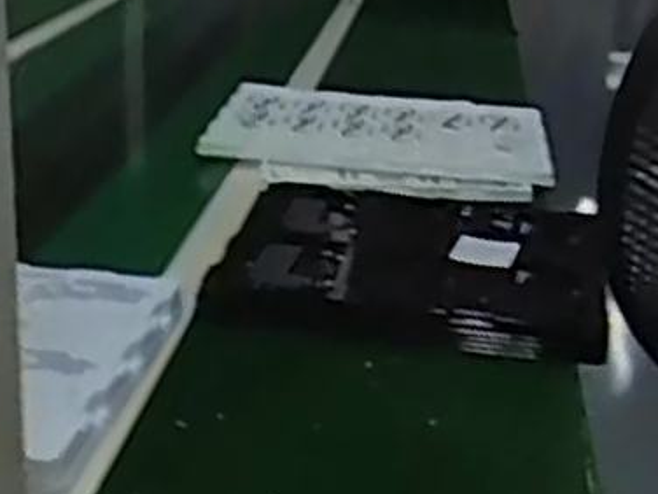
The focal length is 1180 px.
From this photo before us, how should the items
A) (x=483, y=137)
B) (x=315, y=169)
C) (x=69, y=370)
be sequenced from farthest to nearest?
(x=483, y=137), (x=315, y=169), (x=69, y=370)

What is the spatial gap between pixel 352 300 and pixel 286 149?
416mm

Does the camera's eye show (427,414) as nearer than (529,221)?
Yes

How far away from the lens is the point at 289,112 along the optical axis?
54.61 inches

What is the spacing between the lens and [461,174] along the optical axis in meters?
1.251

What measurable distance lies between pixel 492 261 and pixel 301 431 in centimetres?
30.1

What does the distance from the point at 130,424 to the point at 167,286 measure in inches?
5.65

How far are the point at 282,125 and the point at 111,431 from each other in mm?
697

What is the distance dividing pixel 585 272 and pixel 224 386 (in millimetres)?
351

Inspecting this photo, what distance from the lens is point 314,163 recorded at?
1255 millimetres

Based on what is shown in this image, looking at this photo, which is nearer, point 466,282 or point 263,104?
point 466,282

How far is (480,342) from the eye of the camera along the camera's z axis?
0.899 metres

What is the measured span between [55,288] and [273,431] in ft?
0.744

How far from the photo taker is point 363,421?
0.775 m

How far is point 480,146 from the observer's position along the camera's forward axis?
1.339 m

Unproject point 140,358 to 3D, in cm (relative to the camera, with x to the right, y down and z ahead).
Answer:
(-12.8, 7.6, 80.3)

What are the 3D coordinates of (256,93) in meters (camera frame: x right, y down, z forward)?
(-0.087, -0.182, 1.422)

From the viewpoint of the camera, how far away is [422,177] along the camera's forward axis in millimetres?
1207

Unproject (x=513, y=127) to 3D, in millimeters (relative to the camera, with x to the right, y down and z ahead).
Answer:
(215, -140, 1393)

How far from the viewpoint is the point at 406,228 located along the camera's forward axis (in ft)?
3.538

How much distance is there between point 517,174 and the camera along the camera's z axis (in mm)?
1283

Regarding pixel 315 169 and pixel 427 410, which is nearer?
pixel 427 410

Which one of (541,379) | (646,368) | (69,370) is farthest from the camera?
(541,379)
